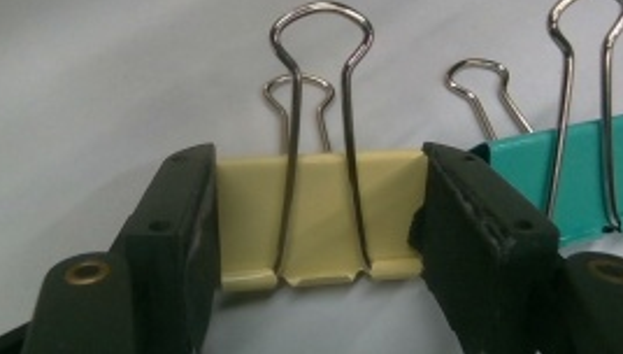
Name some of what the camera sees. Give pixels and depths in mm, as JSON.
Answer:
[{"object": "teal binder clip", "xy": [596, 171], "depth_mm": 114}, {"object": "cream binder clip", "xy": [321, 217], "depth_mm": 93}]

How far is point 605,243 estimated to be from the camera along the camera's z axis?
122 millimetres

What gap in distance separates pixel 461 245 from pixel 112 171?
0.245ft

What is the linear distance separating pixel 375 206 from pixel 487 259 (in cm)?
2.5

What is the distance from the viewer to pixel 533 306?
0.072m

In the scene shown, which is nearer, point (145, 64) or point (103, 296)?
point (103, 296)

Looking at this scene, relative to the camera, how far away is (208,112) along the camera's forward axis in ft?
0.396

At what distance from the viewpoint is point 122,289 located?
0.198 feet

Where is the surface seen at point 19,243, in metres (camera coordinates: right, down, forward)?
(-0.060, 0.014, 0.099)

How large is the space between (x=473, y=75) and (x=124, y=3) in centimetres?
9.7

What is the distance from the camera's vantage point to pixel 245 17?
0.447ft

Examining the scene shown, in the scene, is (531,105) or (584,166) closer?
(584,166)

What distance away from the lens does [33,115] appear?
4.44 inches

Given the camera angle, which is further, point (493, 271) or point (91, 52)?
point (91, 52)

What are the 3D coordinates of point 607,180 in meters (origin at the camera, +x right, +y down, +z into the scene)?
(0.064, 0.001, 0.115)

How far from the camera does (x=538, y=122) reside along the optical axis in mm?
135

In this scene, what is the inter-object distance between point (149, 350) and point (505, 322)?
1.94 inches

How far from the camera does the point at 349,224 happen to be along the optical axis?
0.310 ft
